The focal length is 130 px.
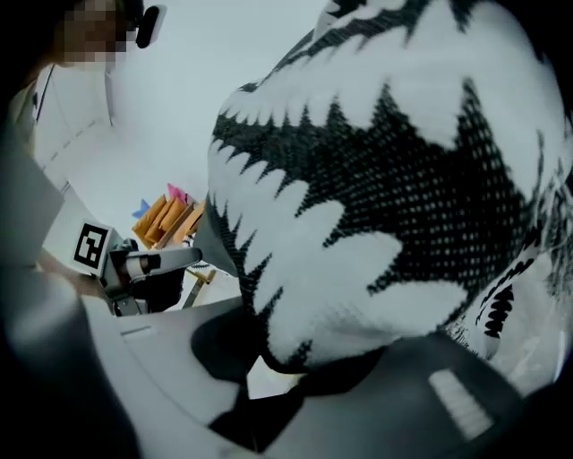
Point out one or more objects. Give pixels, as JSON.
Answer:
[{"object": "black-and-white leaf-patterned blanket", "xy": [376, 178]}]

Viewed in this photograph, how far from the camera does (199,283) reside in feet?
4.791

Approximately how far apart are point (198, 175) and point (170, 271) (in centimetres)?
147.8

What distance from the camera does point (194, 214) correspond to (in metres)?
0.891

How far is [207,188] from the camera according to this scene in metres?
1.368

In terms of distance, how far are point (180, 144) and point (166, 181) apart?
71.1 centimetres

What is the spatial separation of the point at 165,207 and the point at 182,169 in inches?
18.11

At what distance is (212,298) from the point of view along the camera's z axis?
118.0cm

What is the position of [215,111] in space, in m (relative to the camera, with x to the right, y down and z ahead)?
(-0.480, -0.752, 0.666)

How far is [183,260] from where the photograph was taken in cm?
16.1

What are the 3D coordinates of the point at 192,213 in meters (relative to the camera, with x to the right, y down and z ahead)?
(-0.735, -0.095, 0.904)

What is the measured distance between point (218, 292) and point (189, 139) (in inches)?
55.35

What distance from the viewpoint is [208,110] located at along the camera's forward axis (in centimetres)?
66.6

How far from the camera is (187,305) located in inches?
50.65

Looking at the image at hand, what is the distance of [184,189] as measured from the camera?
1544mm
